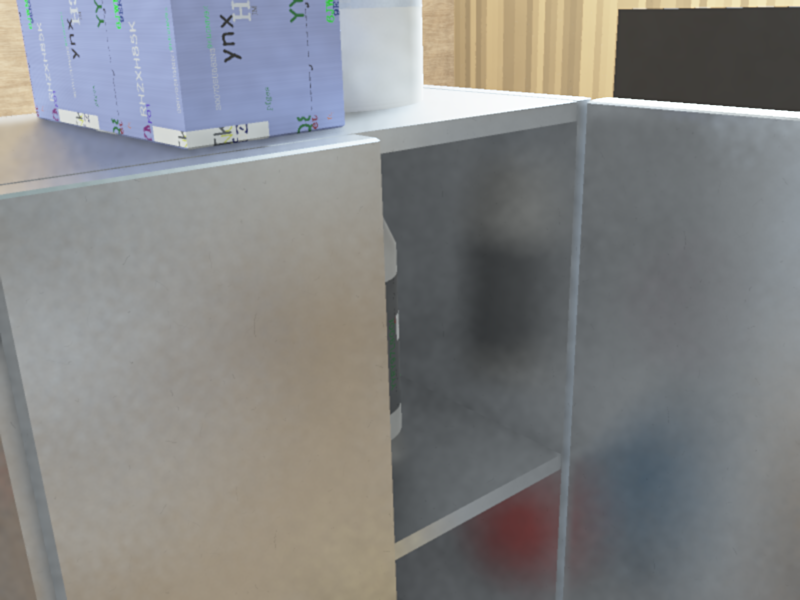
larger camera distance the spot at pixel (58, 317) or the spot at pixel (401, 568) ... The spot at pixel (401, 568)
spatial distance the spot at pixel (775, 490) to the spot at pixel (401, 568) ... 11.5 inches
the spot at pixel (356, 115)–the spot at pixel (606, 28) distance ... 131.8 inches
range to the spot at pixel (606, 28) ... 132.9 inches
